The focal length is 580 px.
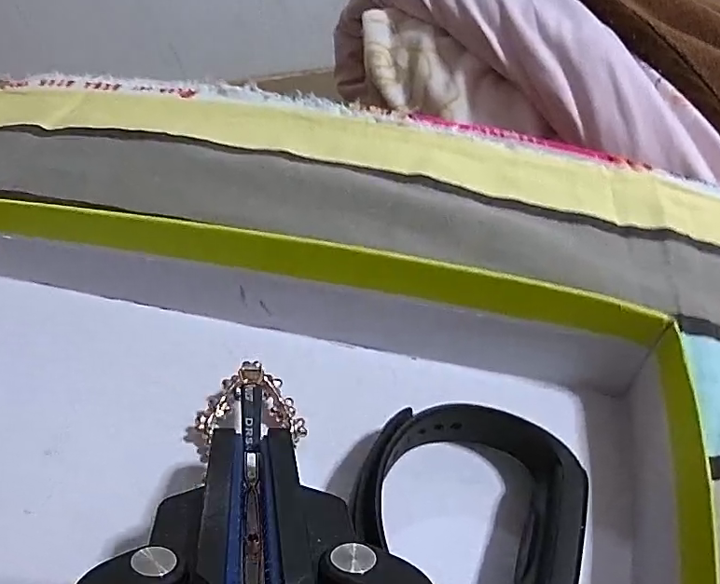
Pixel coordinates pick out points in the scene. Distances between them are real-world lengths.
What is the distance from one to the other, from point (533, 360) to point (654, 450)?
4.2 centimetres

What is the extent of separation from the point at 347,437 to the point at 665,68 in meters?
0.396

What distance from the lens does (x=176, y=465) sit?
0.132 meters

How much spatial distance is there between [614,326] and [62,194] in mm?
202

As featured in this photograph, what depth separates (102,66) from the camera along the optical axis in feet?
3.387

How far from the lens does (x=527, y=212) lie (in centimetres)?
21.4

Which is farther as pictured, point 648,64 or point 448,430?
point 648,64

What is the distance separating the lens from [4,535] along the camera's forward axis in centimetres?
11.1

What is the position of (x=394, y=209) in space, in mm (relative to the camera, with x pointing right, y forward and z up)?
(13, 208, 30)

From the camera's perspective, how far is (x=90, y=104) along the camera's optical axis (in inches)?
9.96

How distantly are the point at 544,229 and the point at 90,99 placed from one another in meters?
0.223

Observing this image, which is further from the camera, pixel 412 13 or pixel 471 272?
pixel 412 13

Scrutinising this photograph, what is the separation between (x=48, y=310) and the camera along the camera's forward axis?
16.0 cm

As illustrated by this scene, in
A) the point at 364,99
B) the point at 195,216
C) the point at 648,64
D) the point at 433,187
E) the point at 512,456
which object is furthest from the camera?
the point at 364,99

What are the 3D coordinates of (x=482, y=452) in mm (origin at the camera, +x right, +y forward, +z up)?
(33, 142, -40)

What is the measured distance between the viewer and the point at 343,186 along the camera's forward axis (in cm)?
21.5

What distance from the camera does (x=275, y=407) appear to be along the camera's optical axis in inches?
5.41

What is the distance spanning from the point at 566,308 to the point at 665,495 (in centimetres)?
5.4

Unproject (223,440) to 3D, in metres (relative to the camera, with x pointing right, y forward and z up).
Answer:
(-0.027, 0.109, -0.030)

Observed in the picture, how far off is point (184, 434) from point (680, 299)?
6.72 inches

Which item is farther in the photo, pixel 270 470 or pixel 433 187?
pixel 433 187

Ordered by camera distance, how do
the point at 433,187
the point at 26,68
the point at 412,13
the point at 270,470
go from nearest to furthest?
the point at 270,470 < the point at 433,187 < the point at 412,13 < the point at 26,68

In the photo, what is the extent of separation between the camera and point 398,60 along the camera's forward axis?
1.584ft
